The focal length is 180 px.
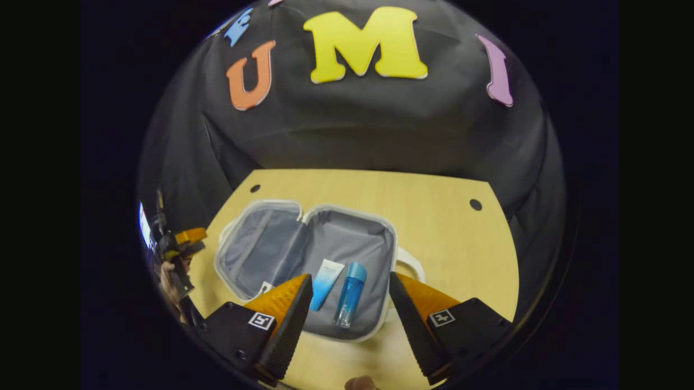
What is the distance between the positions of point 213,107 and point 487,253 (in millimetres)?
1107

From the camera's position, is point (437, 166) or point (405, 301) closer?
point (405, 301)

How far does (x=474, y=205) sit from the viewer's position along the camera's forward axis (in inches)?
18.11

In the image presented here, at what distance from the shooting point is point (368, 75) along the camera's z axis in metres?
0.449

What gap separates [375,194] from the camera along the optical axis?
53.6cm

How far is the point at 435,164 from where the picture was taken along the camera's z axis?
0.613m

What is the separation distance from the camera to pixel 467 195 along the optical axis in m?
0.496

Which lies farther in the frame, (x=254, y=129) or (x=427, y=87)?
(x=254, y=129)

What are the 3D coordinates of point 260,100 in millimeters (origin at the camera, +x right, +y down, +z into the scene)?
(-300, -391, 523)

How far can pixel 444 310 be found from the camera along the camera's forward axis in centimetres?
6.9

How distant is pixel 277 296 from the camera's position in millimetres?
99

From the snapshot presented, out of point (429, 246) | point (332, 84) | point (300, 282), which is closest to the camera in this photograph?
point (300, 282)

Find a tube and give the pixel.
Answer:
[326, 283]

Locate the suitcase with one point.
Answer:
[305, 256]

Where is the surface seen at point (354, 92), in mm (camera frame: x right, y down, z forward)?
(22, -365, 493)

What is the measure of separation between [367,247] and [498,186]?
663 mm

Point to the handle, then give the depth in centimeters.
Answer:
[408, 261], 34.2 centimeters

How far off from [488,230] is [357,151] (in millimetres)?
517

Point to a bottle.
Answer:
[350, 292]

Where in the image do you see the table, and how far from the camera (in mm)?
[439, 228], 413 mm

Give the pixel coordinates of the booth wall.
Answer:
(372, 133)

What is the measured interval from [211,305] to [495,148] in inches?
41.14

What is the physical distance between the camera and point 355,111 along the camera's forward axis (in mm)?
544
